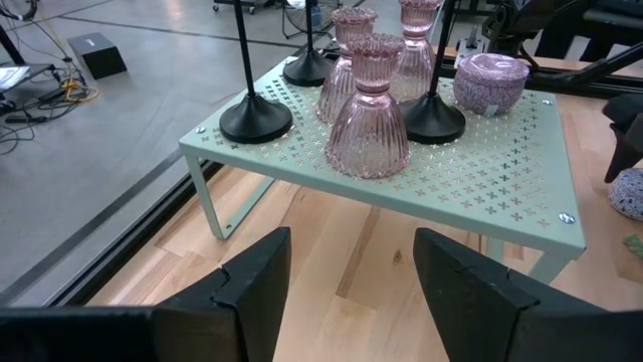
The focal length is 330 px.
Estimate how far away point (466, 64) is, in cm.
30.4
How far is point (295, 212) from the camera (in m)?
0.41
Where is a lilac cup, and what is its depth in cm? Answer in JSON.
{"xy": [492, 74], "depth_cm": 29.1}
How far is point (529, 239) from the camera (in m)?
0.21
